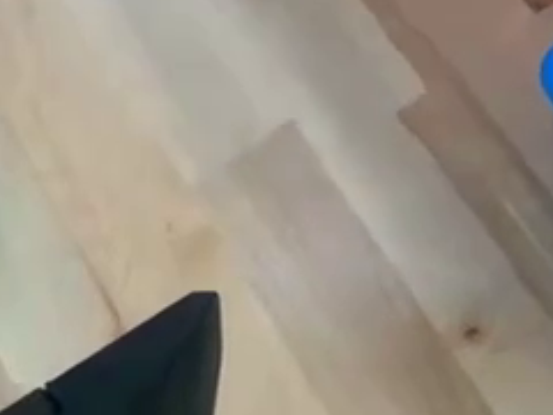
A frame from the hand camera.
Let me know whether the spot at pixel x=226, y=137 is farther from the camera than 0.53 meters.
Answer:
No
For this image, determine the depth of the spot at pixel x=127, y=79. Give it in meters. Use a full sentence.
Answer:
Seen from the camera, the spot at pixel x=127, y=79 lies at a depth of 0.274 meters.
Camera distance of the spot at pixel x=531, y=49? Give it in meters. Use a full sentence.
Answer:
The camera sees the spot at pixel x=531, y=49 at a depth of 0.243 meters.
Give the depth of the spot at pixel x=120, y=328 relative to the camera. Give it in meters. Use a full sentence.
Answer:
The camera depth at the spot at pixel x=120, y=328 is 0.265 meters.
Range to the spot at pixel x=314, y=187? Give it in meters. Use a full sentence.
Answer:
The spot at pixel x=314, y=187 appears at a camera distance of 0.255 meters.
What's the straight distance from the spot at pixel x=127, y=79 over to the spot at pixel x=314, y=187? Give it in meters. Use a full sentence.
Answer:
In the real scene, the spot at pixel x=127, y=79 and the spot at pixel x=314, y=187 are separated by 0.079 meters, point to point.
